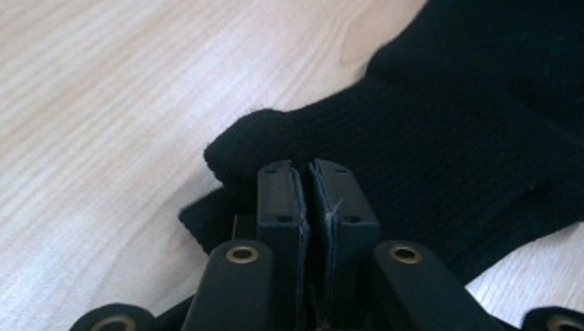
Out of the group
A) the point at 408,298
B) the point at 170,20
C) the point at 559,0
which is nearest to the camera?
the point at 408,298

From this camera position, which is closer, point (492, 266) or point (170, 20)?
point (492, 266)

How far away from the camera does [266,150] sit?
0.387ft

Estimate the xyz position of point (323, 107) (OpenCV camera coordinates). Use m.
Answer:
(0.012, -0.023, 0.157)

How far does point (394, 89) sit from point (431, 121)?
2.3 centimetres

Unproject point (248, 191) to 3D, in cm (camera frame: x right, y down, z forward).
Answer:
(-1.3, 0.8, 11.2)

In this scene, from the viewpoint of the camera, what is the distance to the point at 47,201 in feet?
0.43

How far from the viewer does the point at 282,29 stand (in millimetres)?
182

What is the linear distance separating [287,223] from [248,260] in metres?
0.01

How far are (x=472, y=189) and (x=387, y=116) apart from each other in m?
0.04

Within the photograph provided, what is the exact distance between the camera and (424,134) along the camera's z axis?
15.1 centimetres

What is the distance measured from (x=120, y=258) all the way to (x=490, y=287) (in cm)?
12.0

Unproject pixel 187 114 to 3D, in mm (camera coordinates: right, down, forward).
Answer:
(-42, -20, 154)

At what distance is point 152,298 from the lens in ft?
0.39

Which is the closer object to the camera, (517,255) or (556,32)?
(517,255)

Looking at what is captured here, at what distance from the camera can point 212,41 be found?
0.17m

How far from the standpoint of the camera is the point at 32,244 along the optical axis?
123mm

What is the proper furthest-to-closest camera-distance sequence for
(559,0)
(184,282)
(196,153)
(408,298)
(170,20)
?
(559,0) → (170,20) → (196,153) → (184,282) → (408,298)

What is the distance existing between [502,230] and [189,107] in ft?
0.40

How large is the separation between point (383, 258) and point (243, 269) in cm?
2.6

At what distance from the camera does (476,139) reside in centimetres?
14.7

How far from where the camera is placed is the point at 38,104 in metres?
0.15

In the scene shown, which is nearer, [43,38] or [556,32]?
[43,38]
